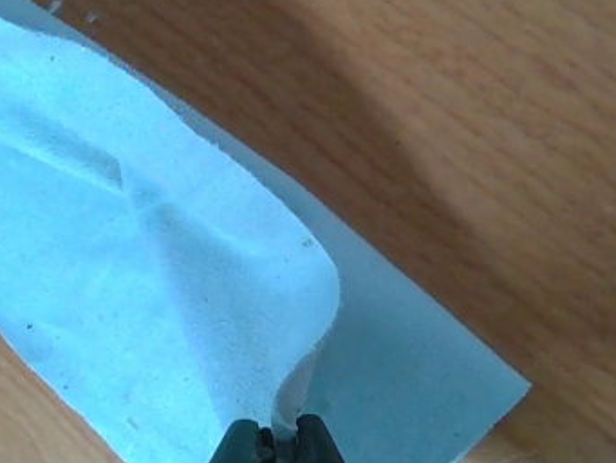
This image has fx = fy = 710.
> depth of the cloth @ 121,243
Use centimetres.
13.8 centimetres
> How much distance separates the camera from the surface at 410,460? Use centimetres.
11.6 centimetres
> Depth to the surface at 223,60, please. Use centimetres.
12.9 centimetres
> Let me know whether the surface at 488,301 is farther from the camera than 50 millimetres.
yes
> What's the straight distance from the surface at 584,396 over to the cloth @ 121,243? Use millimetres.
86 millimetres
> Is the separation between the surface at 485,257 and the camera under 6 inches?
yes
